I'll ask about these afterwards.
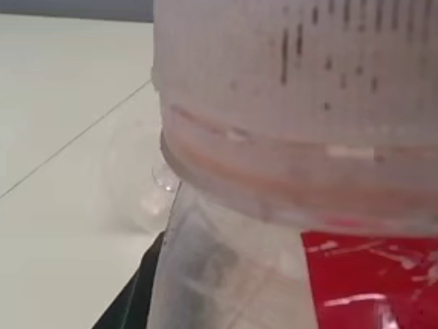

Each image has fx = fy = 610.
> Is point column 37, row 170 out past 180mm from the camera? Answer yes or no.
yes
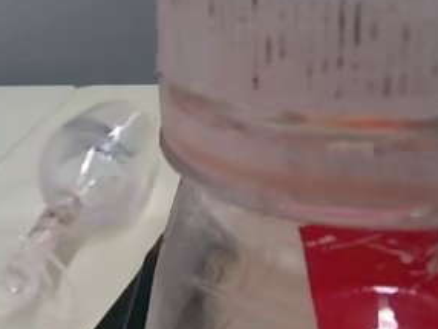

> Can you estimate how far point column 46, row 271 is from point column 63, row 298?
approximately 20mm
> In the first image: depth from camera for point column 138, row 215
approximately 331mm
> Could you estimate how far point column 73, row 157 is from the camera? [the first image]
approximately 398mm
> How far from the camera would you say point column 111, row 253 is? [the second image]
approximately 361mm
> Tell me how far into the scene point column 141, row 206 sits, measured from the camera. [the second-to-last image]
approximately 338mm
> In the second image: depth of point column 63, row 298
approximately 327mm
